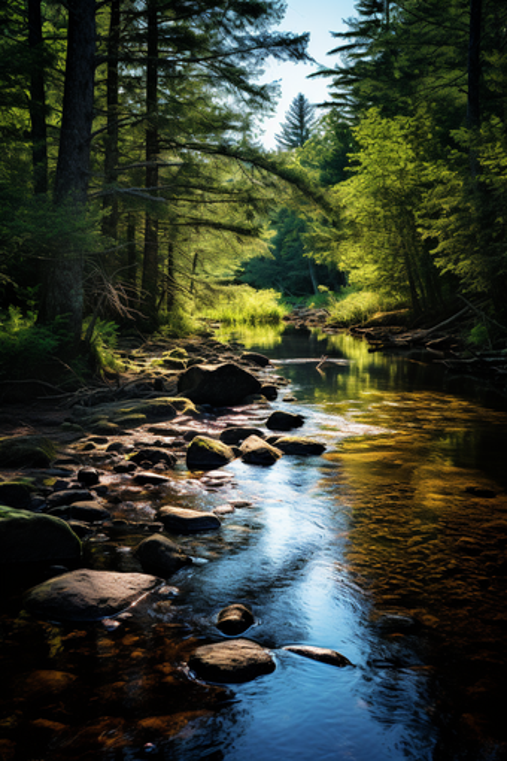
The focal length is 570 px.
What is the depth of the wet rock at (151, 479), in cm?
541.0
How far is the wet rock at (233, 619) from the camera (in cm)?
306.2
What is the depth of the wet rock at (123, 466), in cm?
574.2
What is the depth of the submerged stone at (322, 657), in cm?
283.8
